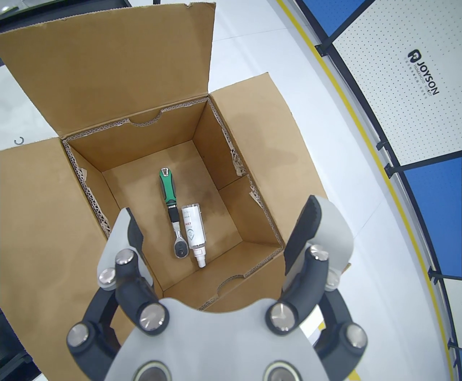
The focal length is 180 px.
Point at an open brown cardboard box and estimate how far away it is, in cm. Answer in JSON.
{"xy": [137, 148], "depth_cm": 34.5}
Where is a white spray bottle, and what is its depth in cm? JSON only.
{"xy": [193, 230], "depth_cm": 36.1}
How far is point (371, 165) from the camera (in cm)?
177.3
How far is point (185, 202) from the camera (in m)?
0.41
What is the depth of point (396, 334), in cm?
153.5
